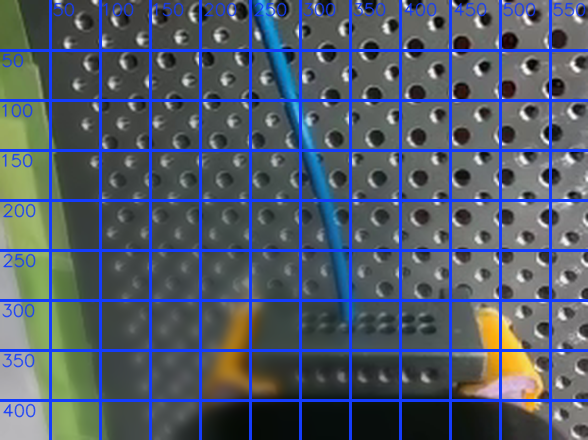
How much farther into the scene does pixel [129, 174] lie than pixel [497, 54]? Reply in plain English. 7.5 centimeters behind.
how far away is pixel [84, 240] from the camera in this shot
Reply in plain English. Maybe 37.6 centimeters.
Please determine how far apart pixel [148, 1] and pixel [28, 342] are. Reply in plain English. Straight line: 22.8 centimeters.
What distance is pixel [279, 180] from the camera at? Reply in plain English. Close to 32.8 centimeters.
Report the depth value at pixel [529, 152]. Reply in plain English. Looks like 29.1 centimeters.
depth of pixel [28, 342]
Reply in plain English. 41.8 centimeters or so.
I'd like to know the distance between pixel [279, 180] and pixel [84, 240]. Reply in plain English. It's about 12.4 centimeters.
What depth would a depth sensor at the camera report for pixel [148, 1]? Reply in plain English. Pixel [148, 1] sits about 31.4 centimeters away.
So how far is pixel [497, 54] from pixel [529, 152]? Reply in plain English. Estimated: 4.8 centimeters.
